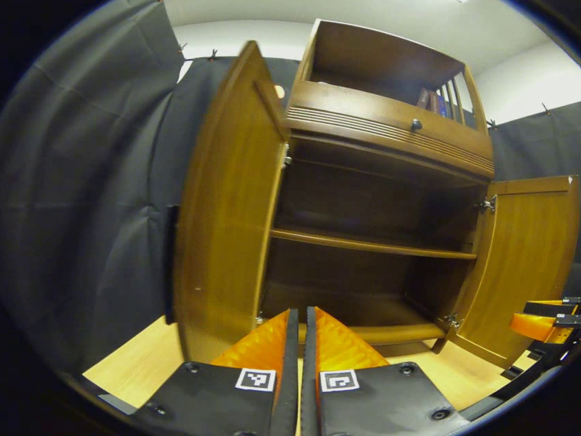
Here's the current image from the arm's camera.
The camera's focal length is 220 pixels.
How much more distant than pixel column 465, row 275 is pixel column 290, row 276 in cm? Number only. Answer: 36.9
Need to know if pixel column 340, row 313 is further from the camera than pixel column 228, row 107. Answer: yes
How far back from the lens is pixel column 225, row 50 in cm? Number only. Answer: 90.2
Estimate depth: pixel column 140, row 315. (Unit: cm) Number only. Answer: 75.4
